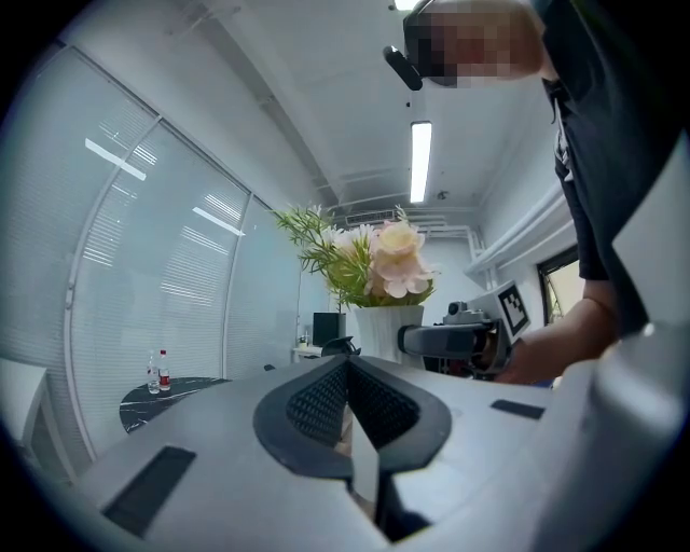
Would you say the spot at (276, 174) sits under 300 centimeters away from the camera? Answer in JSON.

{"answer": true}

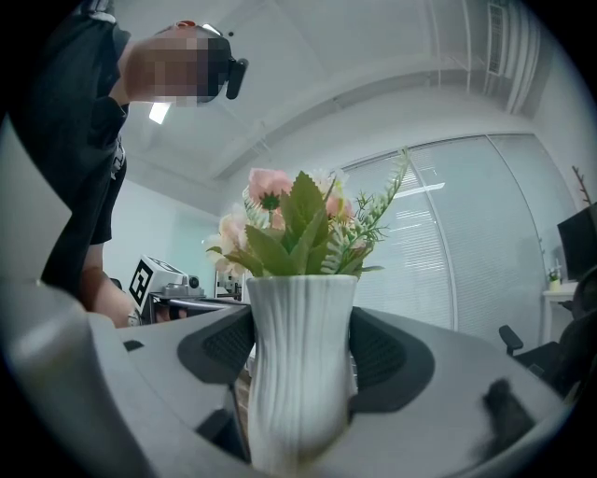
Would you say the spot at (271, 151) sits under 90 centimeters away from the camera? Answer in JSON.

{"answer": false}

